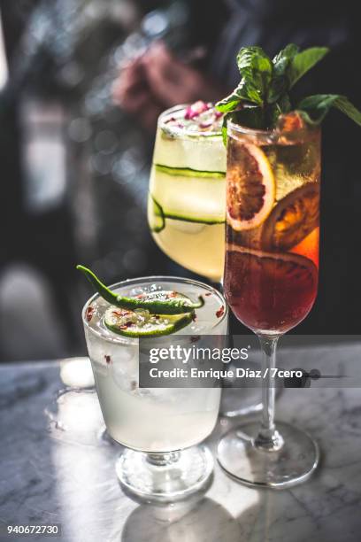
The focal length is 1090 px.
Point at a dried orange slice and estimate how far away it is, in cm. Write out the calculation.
Pixel: (248, 186)
Endpoints: (247, 143), (249, 228)
Apparent size = sqrt((249 - 247)^2 + (228 - 143)^2) = 85 px
Real size: about 4.7 cm
Distance from the camera = focal length * real size / apparent size = 1090 * 4.7 / 85 = 60.3 cm
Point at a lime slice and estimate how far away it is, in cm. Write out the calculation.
Pixel: (147, 319)
Endpoints: (104, 322), (193, 314)
Apparent size = sqrt((193 - 104)^2 + (322 - 314)^2) = 89 px
Real size: about 5.0 cm
Distance from the camera = focal length * real size / apparent size = 1090 * 5.0 / 89 = 61.2 cm
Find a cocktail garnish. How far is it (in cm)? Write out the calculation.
Pixel: (146, 302)
Endpoints: (76, 267), (200, 307)
Apparent size = sqrt((200 - 76)^2 + (307 - 267)^2) = 130 px
Real size: about 7.4 cm
Distance from the camera = focal length * real size / apparent size = 1090 * 7.4 / 130 = 62.0 cm
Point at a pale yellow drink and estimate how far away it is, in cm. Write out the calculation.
Pixel: (190, 189)
Endpoints: (185, 106), (194, 271)
Apparent size = sqrt((194 - 185)^2 + (271 - 106)^2) = 165 px
Real size: about 10.8 cm
Distance from the camera = focal length * real size / apparent size = 1090 * 10.8 / 165 = 71.3 cm
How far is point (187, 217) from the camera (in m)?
0.717
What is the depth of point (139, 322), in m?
0.607
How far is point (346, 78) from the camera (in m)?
0.909
